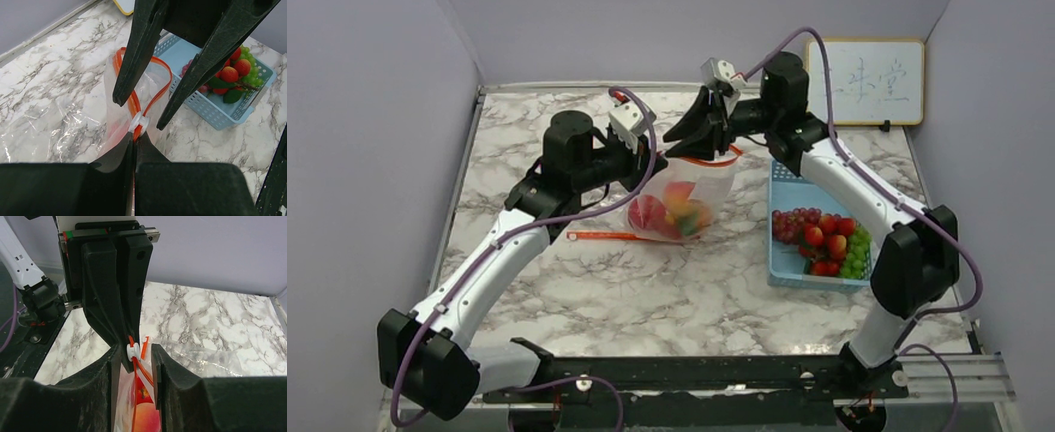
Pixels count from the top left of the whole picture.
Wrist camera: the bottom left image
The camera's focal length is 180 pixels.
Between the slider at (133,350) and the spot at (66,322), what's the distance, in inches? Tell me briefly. The spot at (66,322) lies at a distance from the slider at (133,350) of about 18.3 inches.
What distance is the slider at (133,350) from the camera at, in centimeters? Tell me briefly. The distance from the camera to the slider at (133,350) is 15.6 centimeters.
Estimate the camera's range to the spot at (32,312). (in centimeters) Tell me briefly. The camera sees the spot at (32,312) at a depth of 48.3 centimeters.
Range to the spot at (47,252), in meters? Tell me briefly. The spot at (47,252) sits 0.716 meters from the camera.
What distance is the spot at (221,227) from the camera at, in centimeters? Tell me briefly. Measured from the camera, the spot at (221,227) is 53.7 centimeters away.
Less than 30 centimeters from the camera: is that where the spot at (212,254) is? No
